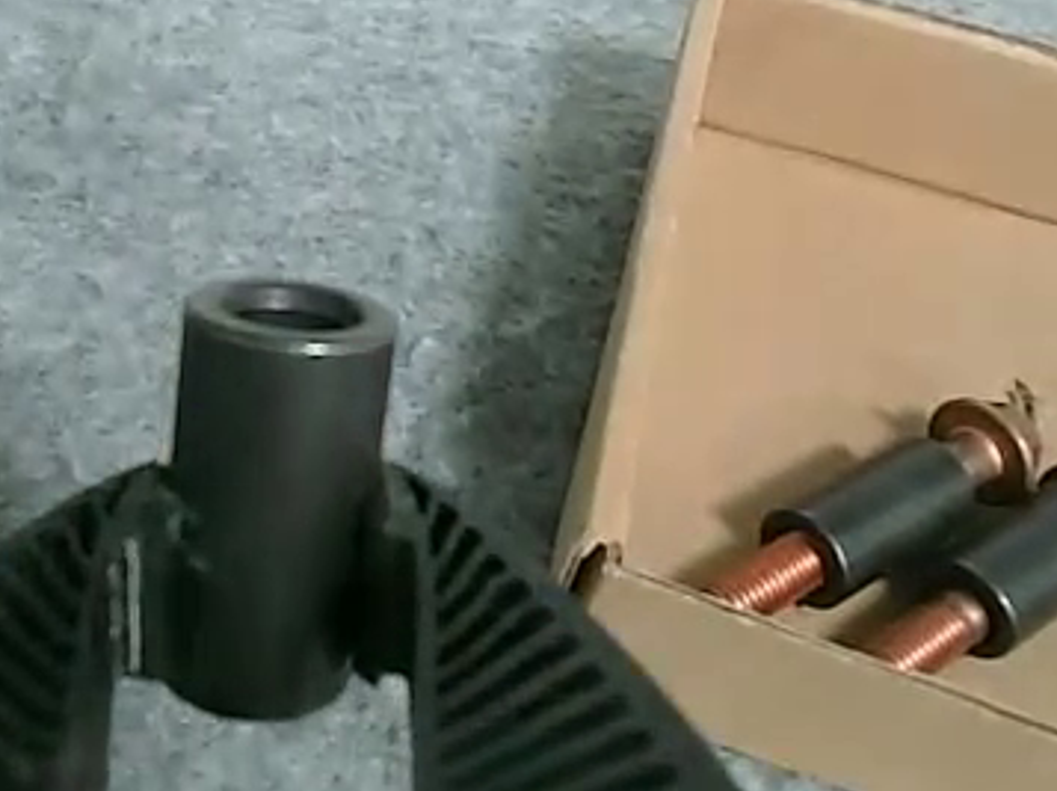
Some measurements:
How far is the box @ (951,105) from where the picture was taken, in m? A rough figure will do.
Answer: 0.29
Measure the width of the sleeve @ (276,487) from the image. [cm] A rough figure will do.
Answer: 2
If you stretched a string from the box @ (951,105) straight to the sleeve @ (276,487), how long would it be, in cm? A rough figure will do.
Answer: 22
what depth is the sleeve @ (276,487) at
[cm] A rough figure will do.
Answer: 12
